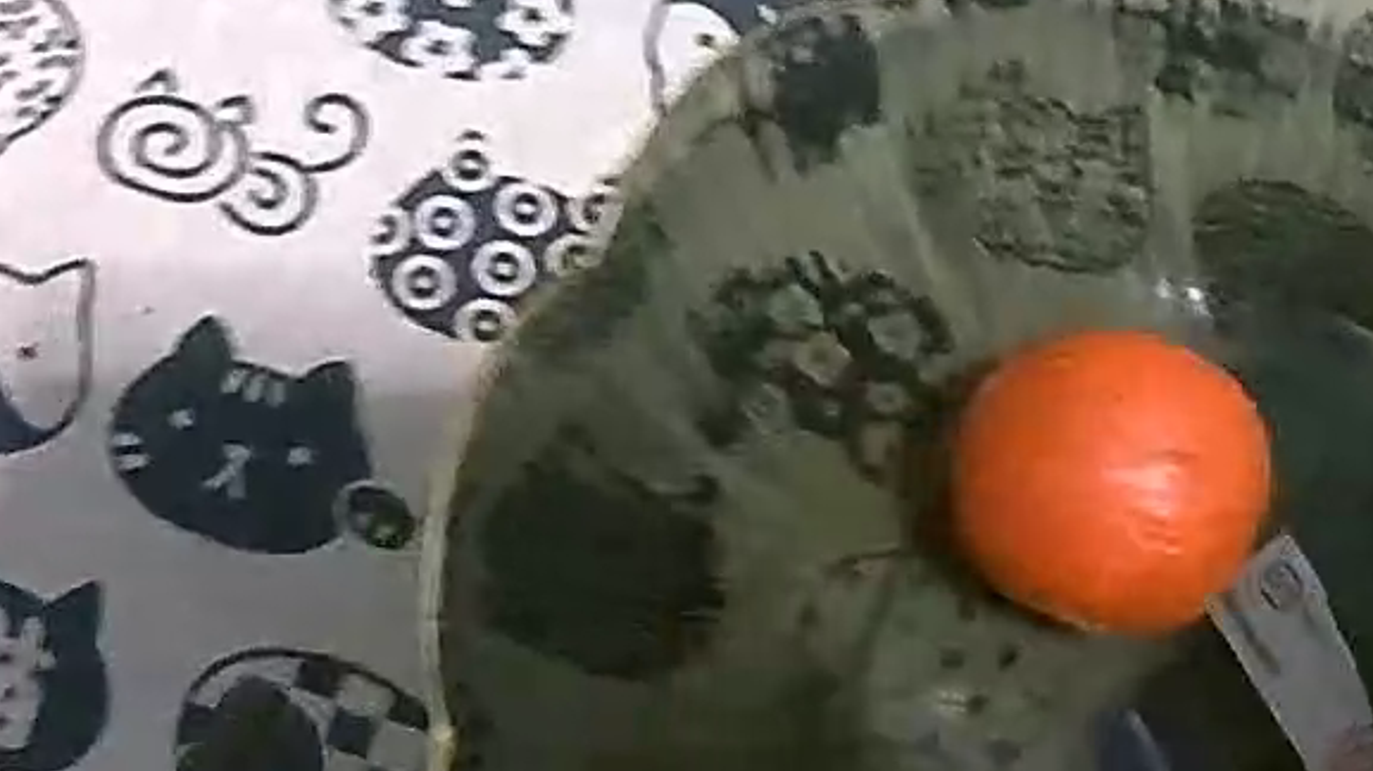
Carrying the bowl at pixel (729, 698) to the small orange at pixel (1112, 484) means a horizontal move to the right in the frame.
The way the small orange at pixel (1112, 484) must go, vertically in the frame, to land at the bowl at pixel (729, 698) is down.
